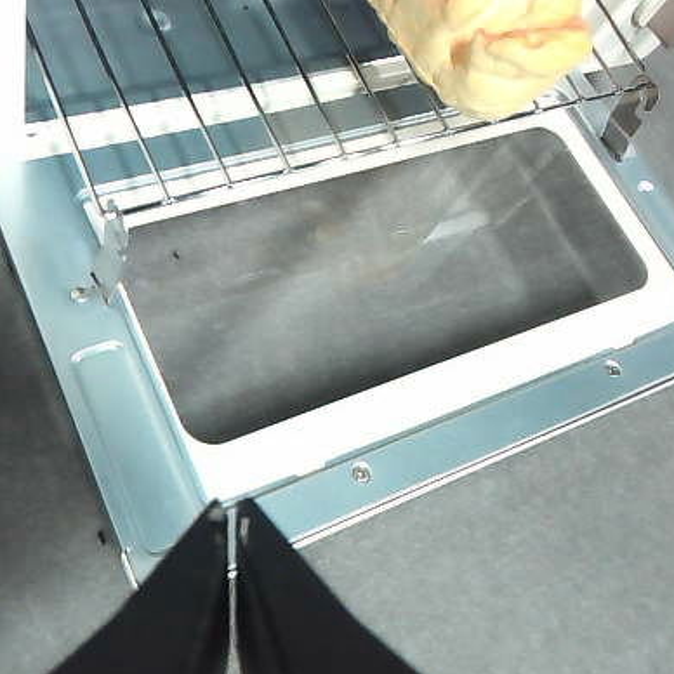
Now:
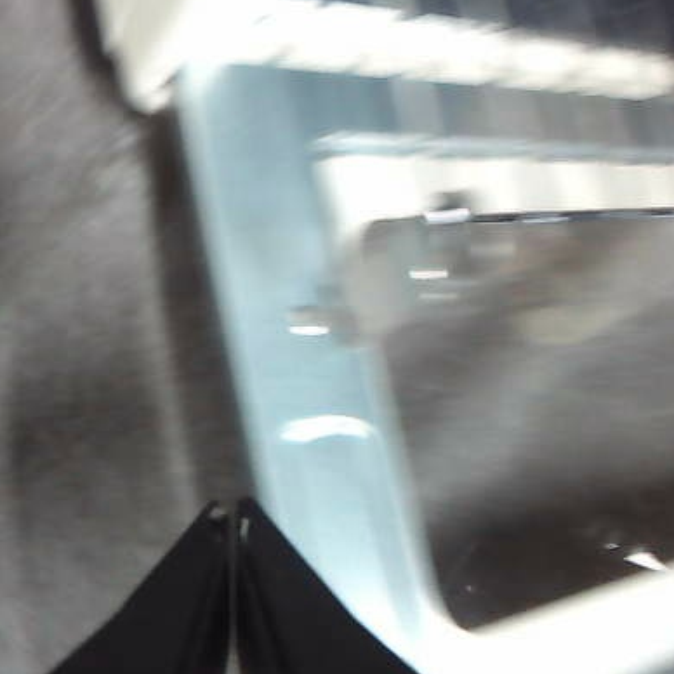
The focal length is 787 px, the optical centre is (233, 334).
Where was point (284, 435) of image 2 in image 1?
[72, 359]
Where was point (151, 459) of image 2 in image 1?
[34, 405]
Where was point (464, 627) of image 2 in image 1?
[210, 445]
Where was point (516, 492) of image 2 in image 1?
[303, 380]
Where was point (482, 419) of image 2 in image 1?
[270, 339]
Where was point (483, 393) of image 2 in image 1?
[269, 322]
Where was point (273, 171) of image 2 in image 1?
[49, 219]
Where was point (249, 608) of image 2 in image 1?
on the gripper
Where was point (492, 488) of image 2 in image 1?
[283, 381]
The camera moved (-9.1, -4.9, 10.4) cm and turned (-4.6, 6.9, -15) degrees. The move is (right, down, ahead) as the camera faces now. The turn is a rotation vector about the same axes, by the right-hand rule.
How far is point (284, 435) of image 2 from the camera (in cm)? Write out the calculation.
Same point in image 1: (72, 359)
Lens distortion: small
Corrected for the turn = (72, 359) rotated by (4.6, -6.9, 15) degrees = (-22, 239)
Shift in x = -22 - 284 = -306 px
Pixels from centre = -22 - 233 = -255 px
Depth = (focal length · move right - pixels from centre · move ahead) / shift = (787 · (-9.1) - (-255) · 10.4) / (-306) = (-7161.7 - (-2652)) / (-306) = -4509.7 / (-306) = 14.7 cm
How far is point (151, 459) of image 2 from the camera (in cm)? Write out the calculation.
Same point in image 1: (34, 405)
Lens distortion: small
Corrected for the turn = (34, 405) rotated by (4.6, -6.9, 15) degrees = (-73, 275)
Shift in x = -73 - 151 = -224 px
Pixels from centre = -73 - 233 = -306 px
Depth = (focal length · move right - pixels from centre · move ahead) / shift = (787 · (-9.1) - (-306) · 10.4) / (-224) = (-7161.7 - (-3182.4)) / (-224) = -3979.3 / (-224) = 17.8 cm
